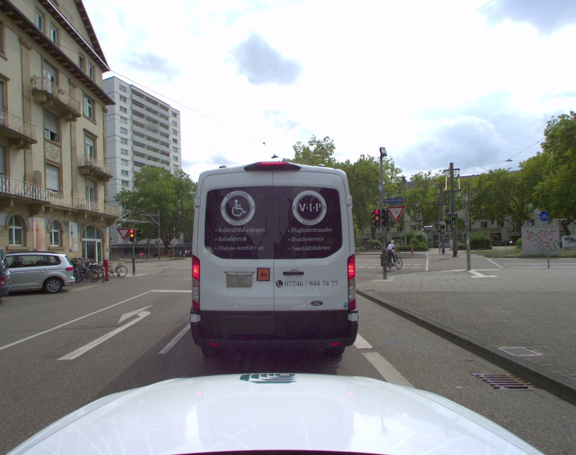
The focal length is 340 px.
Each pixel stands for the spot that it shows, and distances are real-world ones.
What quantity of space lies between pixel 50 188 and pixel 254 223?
24.5 m

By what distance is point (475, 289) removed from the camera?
9.97 m

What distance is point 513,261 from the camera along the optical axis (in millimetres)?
22420

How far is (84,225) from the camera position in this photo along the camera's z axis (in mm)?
25956

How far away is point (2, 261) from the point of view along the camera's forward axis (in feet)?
32.4

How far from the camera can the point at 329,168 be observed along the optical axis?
4.16 m

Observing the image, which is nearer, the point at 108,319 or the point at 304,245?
the point at 304,245

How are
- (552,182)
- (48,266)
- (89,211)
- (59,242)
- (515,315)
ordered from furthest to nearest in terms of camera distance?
1. (552,182)
2. (89,211)
3. (59,242)
4. (48,266)
5. (515,315)

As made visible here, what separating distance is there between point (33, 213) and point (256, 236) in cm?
2203

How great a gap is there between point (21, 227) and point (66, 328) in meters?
17.2

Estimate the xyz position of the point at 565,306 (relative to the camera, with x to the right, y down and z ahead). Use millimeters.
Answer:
(5469, 1565, 7102)

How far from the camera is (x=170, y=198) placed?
71895 millimetres

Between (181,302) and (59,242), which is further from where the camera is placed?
(59,242)

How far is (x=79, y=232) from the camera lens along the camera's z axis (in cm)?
2510

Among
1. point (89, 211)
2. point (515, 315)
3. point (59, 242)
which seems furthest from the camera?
point (89, 211)

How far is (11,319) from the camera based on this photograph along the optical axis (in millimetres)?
8070

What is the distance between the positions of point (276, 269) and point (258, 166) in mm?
1197

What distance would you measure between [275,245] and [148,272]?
22.9 meters

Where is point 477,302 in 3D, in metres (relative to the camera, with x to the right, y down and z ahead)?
(4.25, 1.70, 7.92)

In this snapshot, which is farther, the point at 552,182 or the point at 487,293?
the point at 552,182

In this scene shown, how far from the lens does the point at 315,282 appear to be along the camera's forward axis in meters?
3.88

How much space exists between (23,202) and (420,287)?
21.5 meters

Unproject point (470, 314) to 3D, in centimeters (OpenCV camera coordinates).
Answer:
(345, 166, 669)
